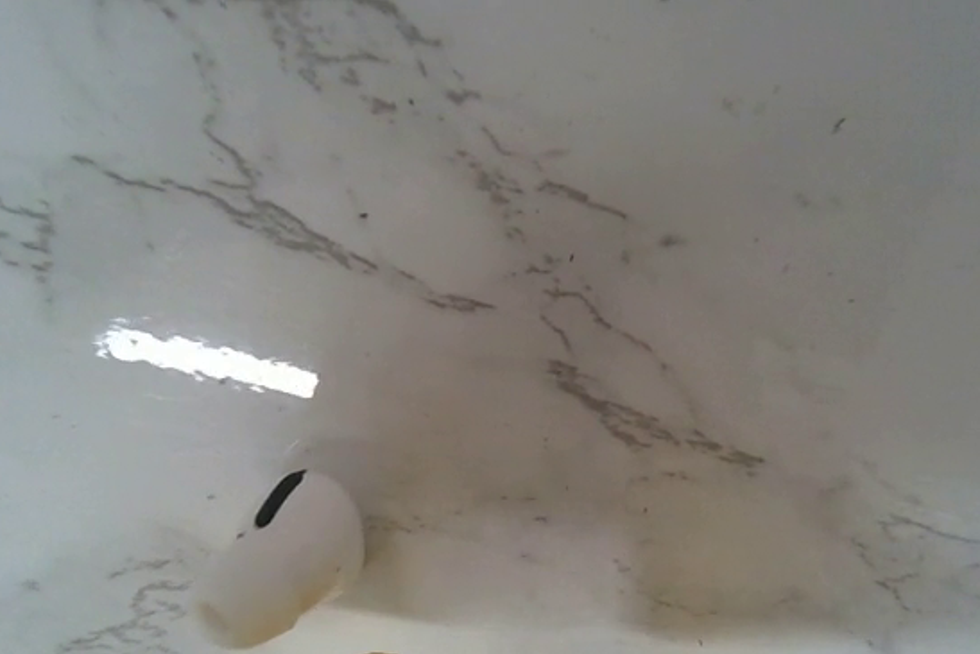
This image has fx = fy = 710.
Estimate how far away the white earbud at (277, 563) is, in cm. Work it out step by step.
Real size ≈ 1.3 cm
Edges: (240, 533), (321, 599)
Size in the image = sqrt((321 - 240)^2 + (599 - 533)^2) = 104 px
Depth = focal length * real size / size in the image = 710 * 1.3 / 104 = 8.9 cm
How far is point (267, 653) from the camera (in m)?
0.108
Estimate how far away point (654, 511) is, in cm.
9.2
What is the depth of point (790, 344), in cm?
8.1
